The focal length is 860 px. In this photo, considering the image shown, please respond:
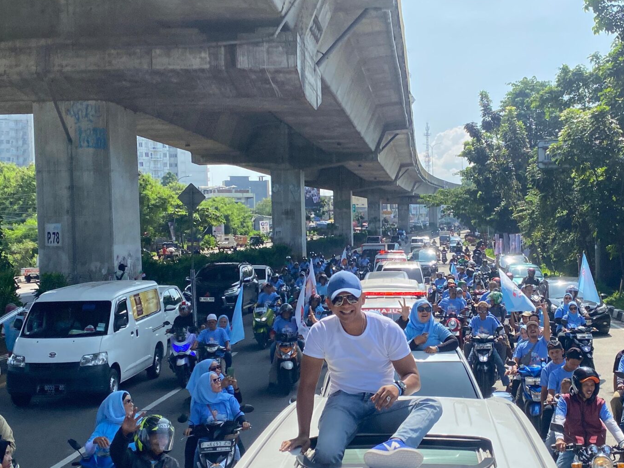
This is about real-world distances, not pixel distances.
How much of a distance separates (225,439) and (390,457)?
4.49 m

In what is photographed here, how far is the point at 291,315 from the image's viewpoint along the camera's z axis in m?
16.3

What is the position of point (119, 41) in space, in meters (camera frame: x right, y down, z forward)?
(-4.19, -4.18, 19.64)

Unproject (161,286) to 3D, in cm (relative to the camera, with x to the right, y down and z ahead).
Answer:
(-305, 110, 1768)

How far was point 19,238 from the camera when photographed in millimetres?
62477

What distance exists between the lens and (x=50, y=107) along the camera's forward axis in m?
22.2

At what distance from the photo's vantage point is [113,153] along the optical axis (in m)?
22.5

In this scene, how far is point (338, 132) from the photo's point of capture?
35.7 m

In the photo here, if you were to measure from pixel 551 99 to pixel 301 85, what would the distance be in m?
42.1

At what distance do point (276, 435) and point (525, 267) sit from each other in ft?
77.8

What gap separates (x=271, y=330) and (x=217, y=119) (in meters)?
17.5

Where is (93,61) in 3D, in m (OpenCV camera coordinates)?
(-4.75, -3.75, 19.63)

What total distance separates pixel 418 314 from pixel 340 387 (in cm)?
672

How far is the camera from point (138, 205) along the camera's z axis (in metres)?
23.2

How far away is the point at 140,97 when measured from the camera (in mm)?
21702

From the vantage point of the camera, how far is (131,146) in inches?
931

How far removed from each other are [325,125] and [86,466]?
27464mm

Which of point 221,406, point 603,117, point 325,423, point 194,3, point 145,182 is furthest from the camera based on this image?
point 145,182

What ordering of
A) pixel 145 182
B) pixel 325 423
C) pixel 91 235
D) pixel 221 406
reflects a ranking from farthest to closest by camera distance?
1. pixel 145 182
2. pixel 91 235
3. pixel 221 406
4. pixel 325 423

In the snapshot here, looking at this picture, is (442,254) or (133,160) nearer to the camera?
(133,160)

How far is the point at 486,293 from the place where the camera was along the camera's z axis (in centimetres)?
1831

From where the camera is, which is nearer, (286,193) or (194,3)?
(194,3)

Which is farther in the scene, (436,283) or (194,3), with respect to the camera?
(436,283)
